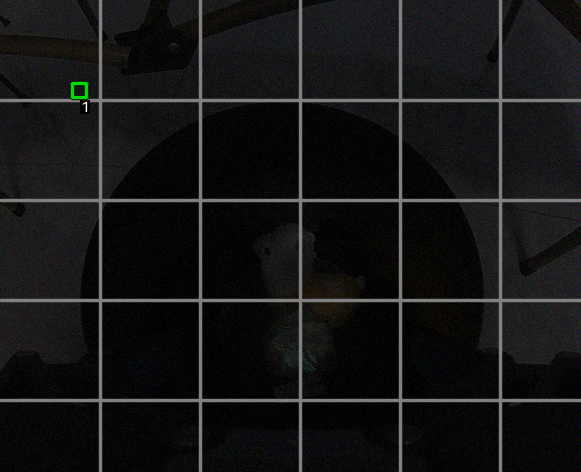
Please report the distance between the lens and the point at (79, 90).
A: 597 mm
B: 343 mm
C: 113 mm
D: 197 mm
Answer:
A: 597 mm
